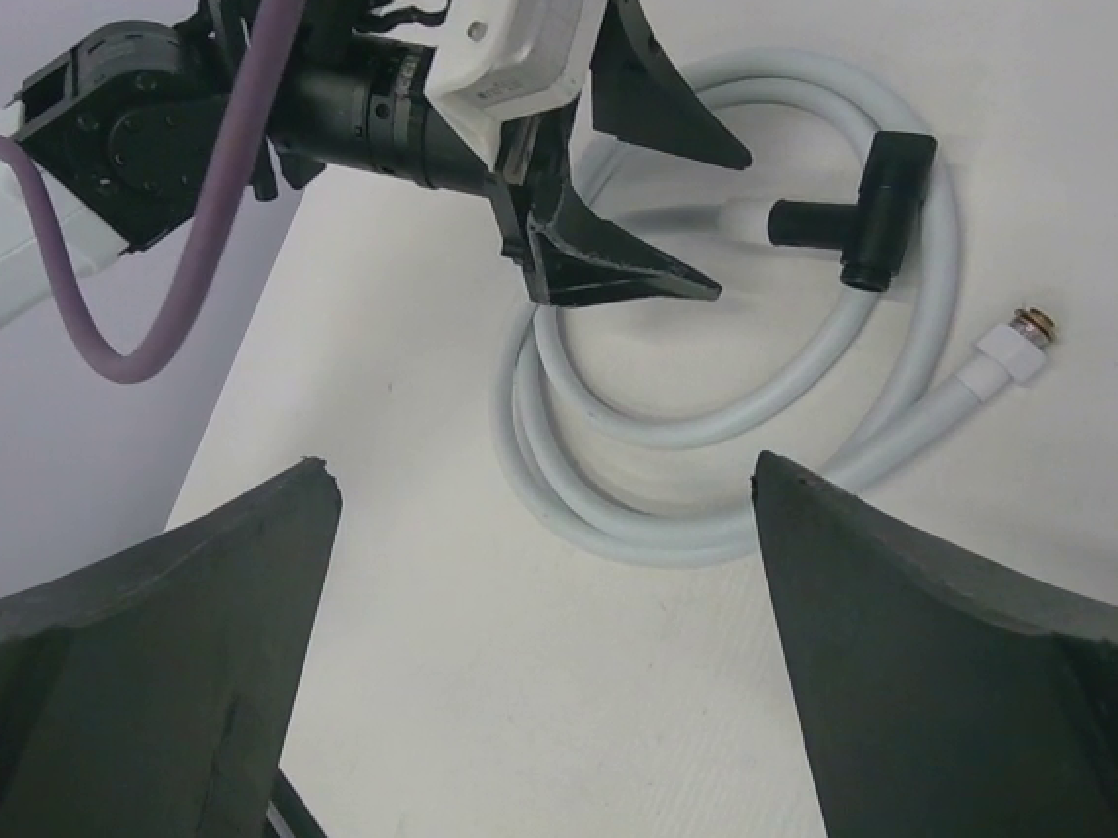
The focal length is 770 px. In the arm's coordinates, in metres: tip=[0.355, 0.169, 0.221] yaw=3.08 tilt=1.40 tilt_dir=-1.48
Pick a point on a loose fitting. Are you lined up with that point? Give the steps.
Loose fitting: at (1017, 337)
Going straight down, the gripper lands at: (911, 609)
Error right in the image ≈ 0.061 m
Error up in the image ≈ 0.091 m
Image right, in the arm's axes = (cos(yaw), sin(yaw)) = (cos(3.08), sin(3.08)) = (-0.998, 0.062)
Image up, in the arm's axes = (-sin(yaw), cos(yaw)) = (-0.062, -0.998)
Move = error right × image right + error up × image up = 0.061 × (-0.998, 0.062) + 0.091 × (-0.062, -0.998) = (-0.067, -0.087) m
New position = tip + move = (0.355, 0.169) + (-0.067, -0.087) = (0.288, 0.082) m
Distance to move = √((-0.067)² + (-0.087)²) = 0.110 m
Lined up (within 0.02 m)? 0.110 ≥ 0.02, so no
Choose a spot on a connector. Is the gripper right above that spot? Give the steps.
Connector: at (866, 218)
Going straight down, the gripper lands at: (911, 609)
Error right in the image ≈ 0.025 m (measured in the arm's xy plane; from this camera angle, the point appears left of the landing spot)
Error up in the image ≈ 0.150 m
Image right, in the arm's axes = (cos(yaw), sin(yaw)) = (cos(3.08), sin(3.08)) = (-0.998, 0.062)
Image up, in the arm's axes = (-sin(yaw), cos(yaw)) = (-0.062, -0.998)
Move = error right × image right + error up × image up = 0.025 × (-0.998, 0.062) + 0.150 × (-0.062, -0.998) = (-0.034, -0.148) m
New position = tip + move = (0.355, 0.169) + (-0.034, -0.148) = (0.321, 0.021) m
Distance to move = √((-0.034)² + (-0.148)²) = 0.152 m
Lined up (within 0.02 m)? 0.152 ≥ 0.02, so no
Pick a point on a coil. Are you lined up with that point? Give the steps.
Coil: at (678, 535)
Going straight down, the gripper lands at: (911, 609)
Error right in the image ≈ -0.099 m
Error up in the image ≈ 0.045 m
Image right, in the arm's axes = (cos(yaw), sin(yaw)) = (cos(3.08), sin(3.08)) = (-0.998, 0.062)
Image up, in the arm's axes = (-sin(yaw), cos(yaw)) = (-0.062, -0.998)
Move = error right × image right + error up × image up = -0.099 × (-0.998, 0.062) + 0.045 × (-0.062, -0.998) = (0.096, -0.051) m
New position = tip + move = (0.355, 0.169) + (0.096, -0.051) = (0.451, 0.118) m
Distance to move = √(0.096² + (-0.051)²) = 0.109 m
Lined up (within 0.02 m)? 0.109 ≥ 0.02, so no
